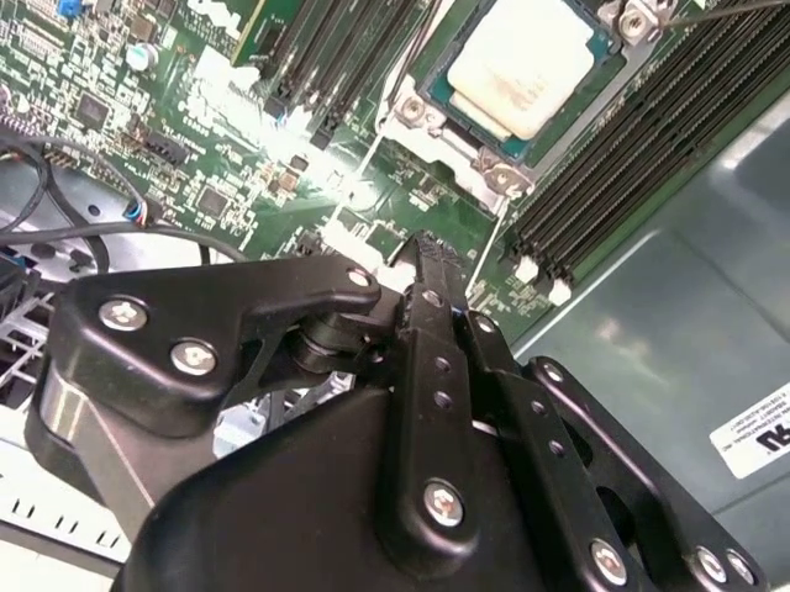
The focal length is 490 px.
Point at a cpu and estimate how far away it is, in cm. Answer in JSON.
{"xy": [523, 62], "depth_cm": 17.8}
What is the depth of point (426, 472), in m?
0.07
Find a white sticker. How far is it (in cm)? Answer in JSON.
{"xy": [758, 435], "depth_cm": 13.5}
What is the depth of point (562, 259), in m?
0.23
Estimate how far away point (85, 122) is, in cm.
20.3
